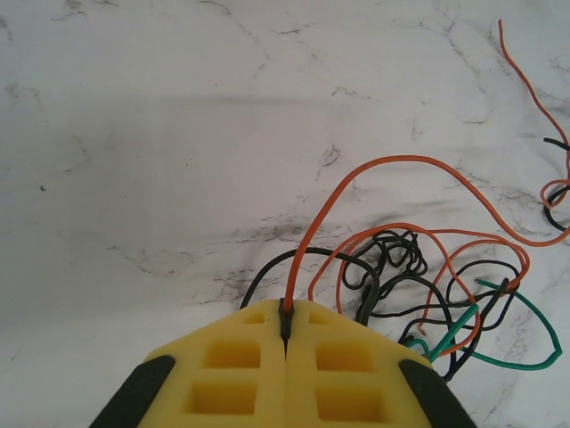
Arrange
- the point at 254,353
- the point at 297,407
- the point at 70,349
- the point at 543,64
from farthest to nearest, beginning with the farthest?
the point at 543,64
the point at 70,349
the point at 254,353
the point at 297,407

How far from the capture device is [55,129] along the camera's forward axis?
0.487 feet

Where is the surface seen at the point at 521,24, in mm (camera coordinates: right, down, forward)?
(166, -131, 239)

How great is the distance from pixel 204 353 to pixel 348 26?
194 mm

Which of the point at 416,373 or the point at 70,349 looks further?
the point at 70,349

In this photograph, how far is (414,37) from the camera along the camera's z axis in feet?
0.691

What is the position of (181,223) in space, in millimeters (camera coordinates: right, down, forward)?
(-47, 5, 160)

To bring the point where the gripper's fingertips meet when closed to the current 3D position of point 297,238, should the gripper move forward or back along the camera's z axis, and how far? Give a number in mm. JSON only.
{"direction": "forward", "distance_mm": 81}

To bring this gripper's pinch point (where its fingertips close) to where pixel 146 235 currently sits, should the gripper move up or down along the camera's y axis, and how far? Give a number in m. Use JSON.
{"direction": "up", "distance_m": 0.020}

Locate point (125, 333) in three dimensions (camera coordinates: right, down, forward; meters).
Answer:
(-0.068, 0.052, 0.149)

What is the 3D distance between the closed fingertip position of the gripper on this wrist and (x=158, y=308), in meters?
0.082

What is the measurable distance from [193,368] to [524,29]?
0.299 metres

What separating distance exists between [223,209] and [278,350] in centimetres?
10.7

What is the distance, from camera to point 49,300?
142 millimetres

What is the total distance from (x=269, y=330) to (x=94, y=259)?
0.107 m

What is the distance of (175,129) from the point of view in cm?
16.3

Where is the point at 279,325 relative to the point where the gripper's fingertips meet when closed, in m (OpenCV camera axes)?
(-0.002, -0.005, -0.018)

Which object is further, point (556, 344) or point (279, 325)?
point (556, 344)

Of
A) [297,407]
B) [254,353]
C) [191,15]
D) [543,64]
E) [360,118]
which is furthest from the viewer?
[543,64]

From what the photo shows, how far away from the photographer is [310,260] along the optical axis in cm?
17.6

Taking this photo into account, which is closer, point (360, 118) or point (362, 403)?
point (362, 403)

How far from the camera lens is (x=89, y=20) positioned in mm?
157

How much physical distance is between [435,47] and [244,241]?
0.169m

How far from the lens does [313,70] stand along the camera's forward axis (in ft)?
0.617

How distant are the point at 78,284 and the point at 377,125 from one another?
16.9 centimetres

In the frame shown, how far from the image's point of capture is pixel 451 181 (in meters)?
0.208

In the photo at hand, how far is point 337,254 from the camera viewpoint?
176mm
